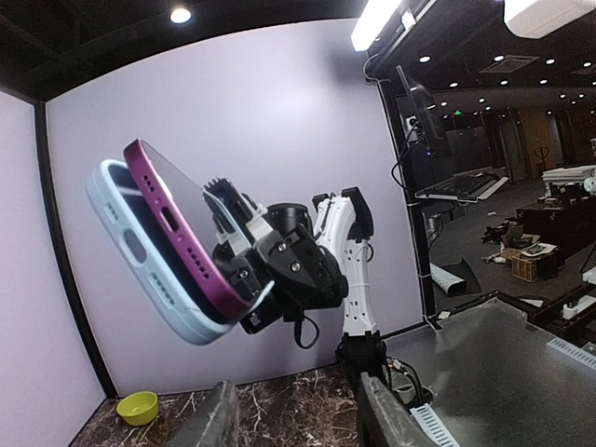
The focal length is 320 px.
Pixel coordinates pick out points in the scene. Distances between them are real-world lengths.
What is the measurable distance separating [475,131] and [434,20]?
4.294 meters

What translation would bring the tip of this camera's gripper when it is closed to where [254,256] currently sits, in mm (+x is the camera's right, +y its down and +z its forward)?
(-29, -31, 141)

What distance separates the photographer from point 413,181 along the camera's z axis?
0.805 metres

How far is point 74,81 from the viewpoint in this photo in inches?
98.08

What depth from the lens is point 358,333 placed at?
1.969 ft

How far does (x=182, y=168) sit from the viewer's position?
0.793 m

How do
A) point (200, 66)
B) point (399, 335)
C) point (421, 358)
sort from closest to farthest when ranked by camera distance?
point (421, 358) < point (200, 66) < point (399, 335)

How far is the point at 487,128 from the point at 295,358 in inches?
178.78

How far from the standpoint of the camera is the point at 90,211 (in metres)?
0.791

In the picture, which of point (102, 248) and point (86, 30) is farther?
point (86, 30)

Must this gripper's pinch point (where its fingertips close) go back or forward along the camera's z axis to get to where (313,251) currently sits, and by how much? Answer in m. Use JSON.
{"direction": "forward", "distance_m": 0.201}

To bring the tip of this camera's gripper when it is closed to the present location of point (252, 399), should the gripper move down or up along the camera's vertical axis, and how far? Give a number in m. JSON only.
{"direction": "down", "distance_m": 0.368}

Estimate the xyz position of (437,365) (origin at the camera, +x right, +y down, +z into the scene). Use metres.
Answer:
(0.339, 0.325, 0.636)

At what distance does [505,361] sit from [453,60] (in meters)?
4.484

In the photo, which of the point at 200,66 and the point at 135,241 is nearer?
the point at 135,241

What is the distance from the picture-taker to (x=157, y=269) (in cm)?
8.9

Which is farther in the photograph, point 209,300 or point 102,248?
point 102,248

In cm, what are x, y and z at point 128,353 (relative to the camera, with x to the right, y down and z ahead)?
(-49.2, 39.0, 83.0)

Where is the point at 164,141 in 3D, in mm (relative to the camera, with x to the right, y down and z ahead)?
(-334, -221, 784)

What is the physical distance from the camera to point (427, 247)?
2.714ft

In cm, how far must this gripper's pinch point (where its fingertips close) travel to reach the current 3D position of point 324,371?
74.5

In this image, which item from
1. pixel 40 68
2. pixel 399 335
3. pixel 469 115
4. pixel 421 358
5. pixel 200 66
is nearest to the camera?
pixel 421 358

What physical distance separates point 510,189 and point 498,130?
2.994ft

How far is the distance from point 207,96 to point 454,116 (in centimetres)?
414.2

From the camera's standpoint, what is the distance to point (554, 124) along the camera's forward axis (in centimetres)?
391.8

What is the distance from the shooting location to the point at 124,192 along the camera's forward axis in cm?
9.6

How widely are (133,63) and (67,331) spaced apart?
2.596ft
